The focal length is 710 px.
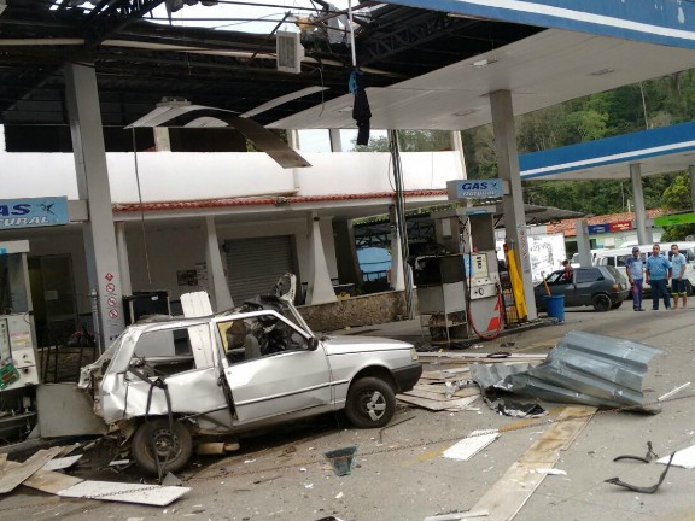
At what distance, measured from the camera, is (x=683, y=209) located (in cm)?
4194

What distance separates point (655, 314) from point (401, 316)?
7732 mm

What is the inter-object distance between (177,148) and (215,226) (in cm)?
293

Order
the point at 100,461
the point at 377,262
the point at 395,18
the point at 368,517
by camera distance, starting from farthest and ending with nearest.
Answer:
the point at 377,262 → the point at 395,18 → the point at 100,461 → the point at 368,517

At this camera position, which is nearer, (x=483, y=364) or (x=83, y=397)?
(x=83, y=397)

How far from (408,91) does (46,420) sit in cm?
1133

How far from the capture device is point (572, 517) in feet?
17.3

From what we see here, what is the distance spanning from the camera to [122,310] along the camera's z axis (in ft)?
38.8

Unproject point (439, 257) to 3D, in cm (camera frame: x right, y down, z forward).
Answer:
(191, -6, 1459)

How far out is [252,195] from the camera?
62.2ft

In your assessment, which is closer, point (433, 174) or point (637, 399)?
point (637, 399)

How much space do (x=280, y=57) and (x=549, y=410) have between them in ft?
22.5

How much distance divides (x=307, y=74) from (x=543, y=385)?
774 centimetres

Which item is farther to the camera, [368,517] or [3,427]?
[3,427]

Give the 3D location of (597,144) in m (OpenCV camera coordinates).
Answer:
(9.83, -4.57, 27.66)

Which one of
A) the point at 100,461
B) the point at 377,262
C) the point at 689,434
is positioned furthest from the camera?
the point at 377,262

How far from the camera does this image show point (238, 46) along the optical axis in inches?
485

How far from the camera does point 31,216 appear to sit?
10549 mm

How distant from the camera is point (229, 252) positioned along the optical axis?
21.7 m

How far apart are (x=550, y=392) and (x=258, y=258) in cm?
1478

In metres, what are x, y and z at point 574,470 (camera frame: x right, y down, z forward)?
(2.04, 1.89, 6.34)

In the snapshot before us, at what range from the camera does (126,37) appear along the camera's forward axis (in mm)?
11159

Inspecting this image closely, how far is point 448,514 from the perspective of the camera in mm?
5614
